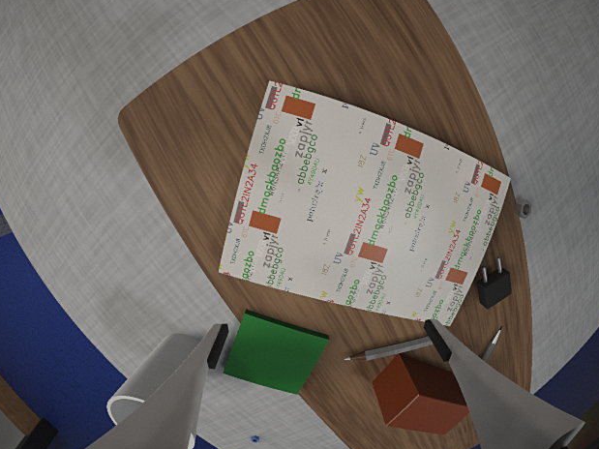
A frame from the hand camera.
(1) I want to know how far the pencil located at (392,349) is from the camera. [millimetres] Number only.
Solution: 239
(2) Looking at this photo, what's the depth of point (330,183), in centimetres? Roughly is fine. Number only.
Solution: 19
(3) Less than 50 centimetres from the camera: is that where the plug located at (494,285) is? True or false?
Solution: true
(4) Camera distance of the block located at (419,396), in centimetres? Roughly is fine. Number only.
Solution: 19
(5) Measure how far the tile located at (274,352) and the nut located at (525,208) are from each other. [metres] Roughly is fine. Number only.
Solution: 0.28
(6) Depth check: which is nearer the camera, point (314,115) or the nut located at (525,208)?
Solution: point (314,115)
